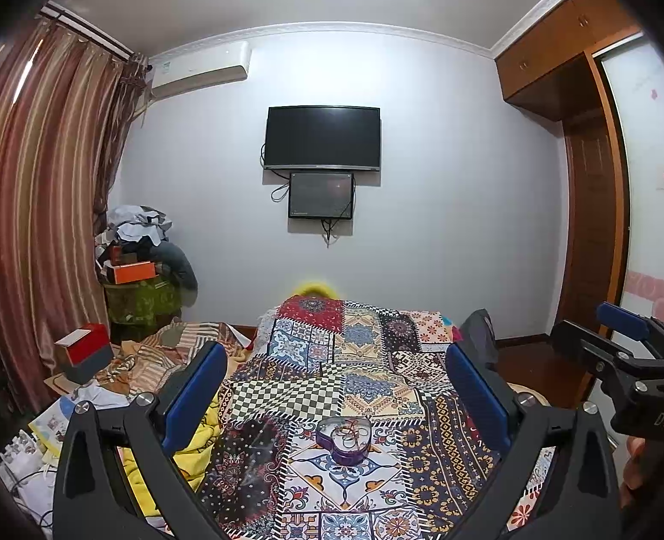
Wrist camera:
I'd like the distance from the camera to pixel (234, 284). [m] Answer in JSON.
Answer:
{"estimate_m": 1.75}
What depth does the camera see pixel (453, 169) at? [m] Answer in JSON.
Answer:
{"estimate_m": 1.57}
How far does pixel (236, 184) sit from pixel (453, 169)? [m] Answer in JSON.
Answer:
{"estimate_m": 1.48}
